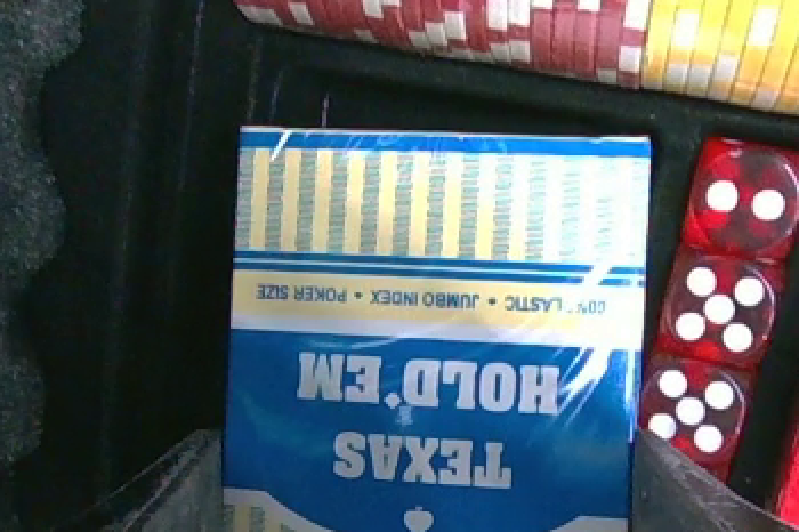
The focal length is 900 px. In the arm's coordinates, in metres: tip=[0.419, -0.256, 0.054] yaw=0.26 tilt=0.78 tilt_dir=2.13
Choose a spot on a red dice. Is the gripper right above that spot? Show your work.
Red dice: at (749, 188)
Going straight down, the gripper lands at: (430, 450)
Gap right in the picture ≈ 0.050 m
Gap up in the picture ≈ 0.043 m
Picture right, in the arm's axes = (cos(yaw), sin(yaw)) = (cos(0.26), sin(0.26)) = (0.966, 0.257)
Picture up, in the arm's axes = (-sin(yaw), cos(yaw)) = (-0.257, 0.966)
Move = gap right × picture right + gap up × picture up = 0.050 × (0.966, 0.257) + 0.043 × (-0.257, 0.966) = (0.037, 0.054) m
Target = tip + move = (0.419, -0.256) + (0.037, 0.054) = (0.456, -0.202) m
Length of the move = √(0.037² + 0.054²) = 0.065 m
Lined up (within 0.02 m)? 0.065 ≥ 0.02, so no
